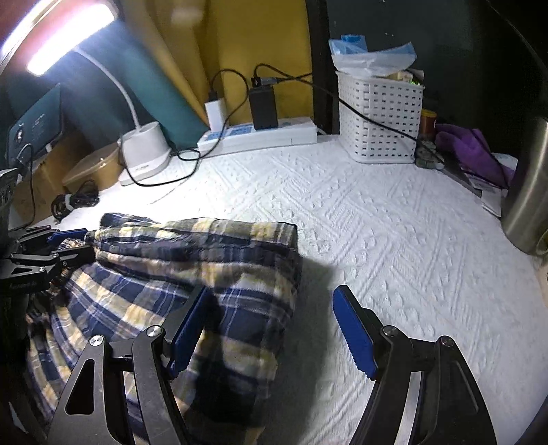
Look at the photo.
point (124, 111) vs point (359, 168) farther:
point (124, 111)
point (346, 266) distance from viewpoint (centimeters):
15
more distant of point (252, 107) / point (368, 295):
point (252, 107)
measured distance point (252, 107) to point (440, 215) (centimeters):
29
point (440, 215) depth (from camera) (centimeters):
17
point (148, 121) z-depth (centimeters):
30
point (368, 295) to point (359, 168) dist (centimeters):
17
